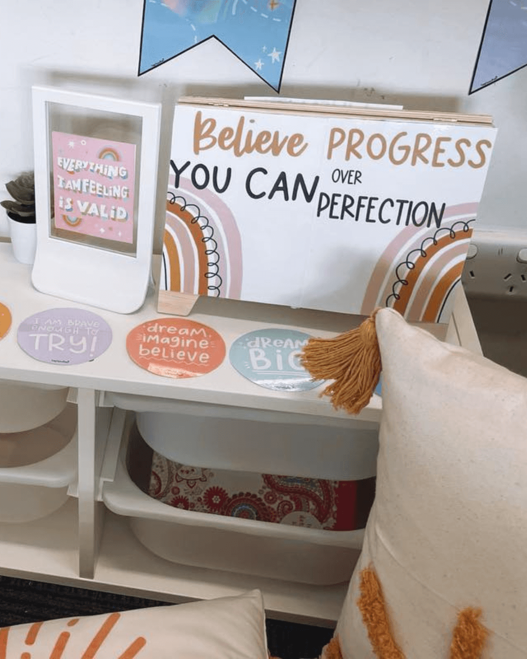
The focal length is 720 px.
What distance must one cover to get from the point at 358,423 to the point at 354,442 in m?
0.11

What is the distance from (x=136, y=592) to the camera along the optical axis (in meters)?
1.22

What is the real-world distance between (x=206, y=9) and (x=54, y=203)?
34 centimetres

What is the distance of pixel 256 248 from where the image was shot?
0.98 m

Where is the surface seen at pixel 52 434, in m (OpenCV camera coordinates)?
(-0.37, 0.18, 1.26)

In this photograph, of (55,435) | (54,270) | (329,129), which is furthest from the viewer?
(55,435)

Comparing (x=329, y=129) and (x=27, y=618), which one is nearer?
(x=329, y=129)

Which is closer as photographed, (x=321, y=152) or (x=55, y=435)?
(x=321, y=152)

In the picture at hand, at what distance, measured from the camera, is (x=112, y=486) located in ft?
3.63

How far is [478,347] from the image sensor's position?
101cm

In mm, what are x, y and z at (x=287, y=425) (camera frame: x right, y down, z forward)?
(37, 147, 1098)

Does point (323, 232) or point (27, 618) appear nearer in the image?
point (323, 232)

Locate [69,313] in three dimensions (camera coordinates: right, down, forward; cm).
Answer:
(-28, -2, 103)

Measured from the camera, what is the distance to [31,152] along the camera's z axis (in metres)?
1.12

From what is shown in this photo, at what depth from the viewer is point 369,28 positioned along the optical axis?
98cm

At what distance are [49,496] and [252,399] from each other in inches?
20.5

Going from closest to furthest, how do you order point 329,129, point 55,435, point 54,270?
point 329,129
point 54,270
point 55,435

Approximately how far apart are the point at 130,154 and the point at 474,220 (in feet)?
1.52

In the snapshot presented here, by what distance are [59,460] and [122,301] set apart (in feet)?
0.89

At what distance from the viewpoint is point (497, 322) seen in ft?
4.12

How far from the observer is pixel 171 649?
0.87 metres

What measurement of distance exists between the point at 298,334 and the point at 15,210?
1.52 feet

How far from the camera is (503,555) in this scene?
0.70m
